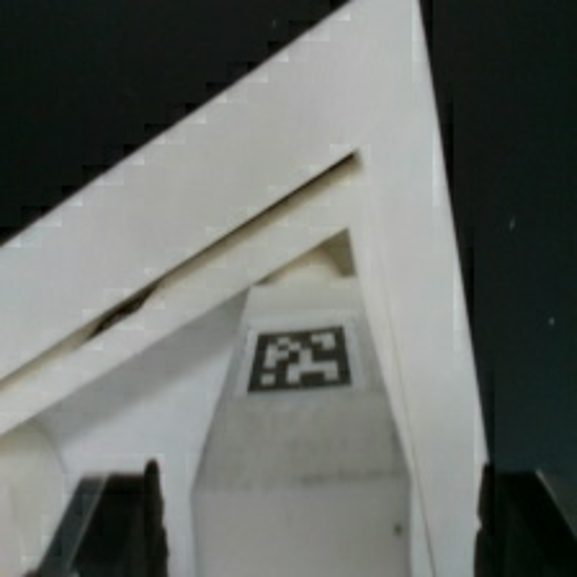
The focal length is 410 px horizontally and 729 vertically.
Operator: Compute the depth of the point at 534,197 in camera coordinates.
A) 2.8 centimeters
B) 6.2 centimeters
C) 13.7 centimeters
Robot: C
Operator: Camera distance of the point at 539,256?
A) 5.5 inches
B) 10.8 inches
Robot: A
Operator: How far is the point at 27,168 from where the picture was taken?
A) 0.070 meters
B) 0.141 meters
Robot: B
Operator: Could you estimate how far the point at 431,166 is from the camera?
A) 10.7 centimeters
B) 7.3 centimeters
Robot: A
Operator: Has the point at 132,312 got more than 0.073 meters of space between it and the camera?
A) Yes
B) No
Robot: A
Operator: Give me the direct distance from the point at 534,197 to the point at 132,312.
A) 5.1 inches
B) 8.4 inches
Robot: A
